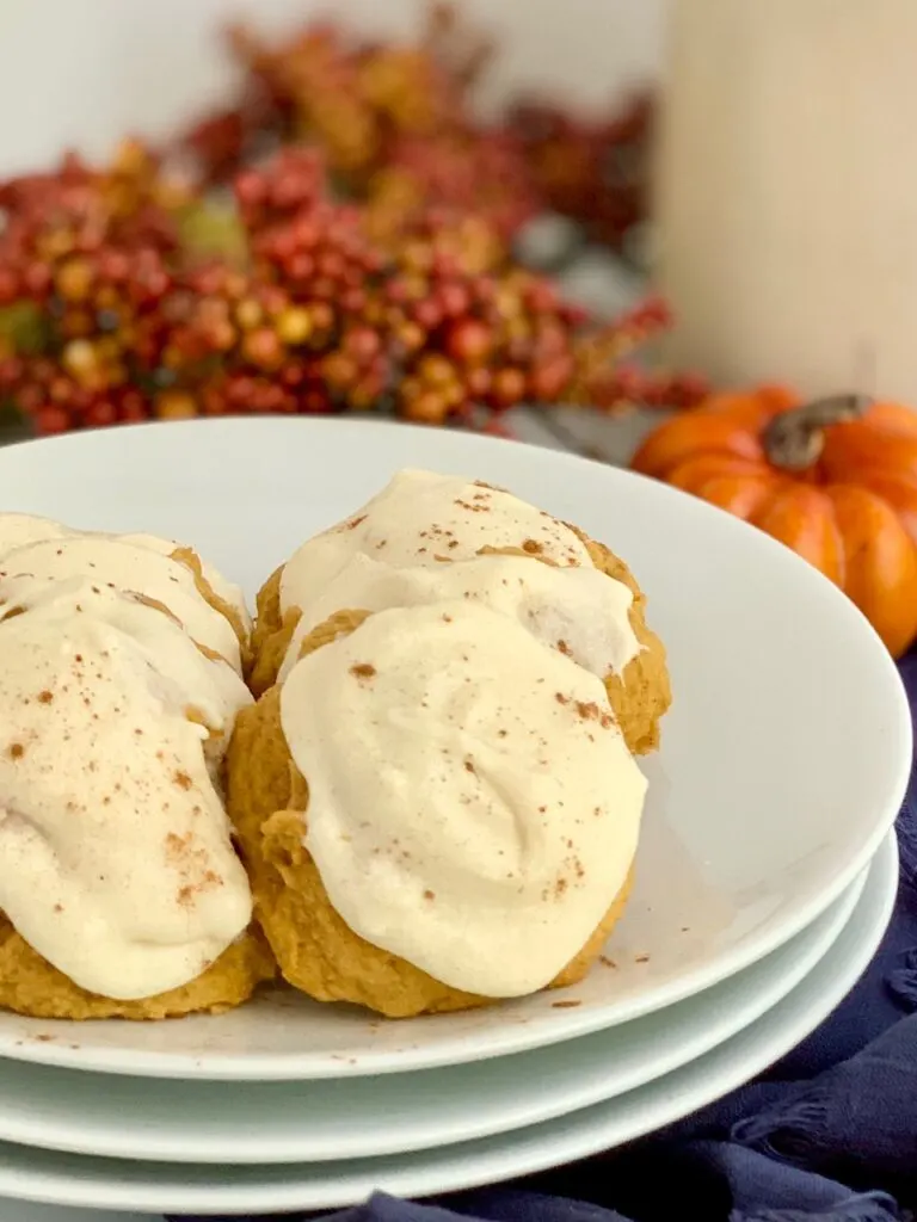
Say the depth of the pumpkin stem. Approx. 514 mm.
Is the cream cheese frosting at pixel <463, 794> further away from the camera than the surface at <898, 544>? No.
Can you tell how far the surface at <613, 795> is from the camera? Approx. 335 mm.
Please report the distance between the lens and the frosted pumpkin cookie at pixel <478, 569>. Approx. 352 mm.
How much distance separates the camera from the surface at <758, 571>? Approx. 428 mm.
Give the depth of the surface at <425, 362> relative to the camera. Approx. 533 mm.
How much distance lies between the cream cheese frosting at pixel <463, 794> and the pumpkin stem at pixel <808, 429>, point to point? Approx. 212 mm.
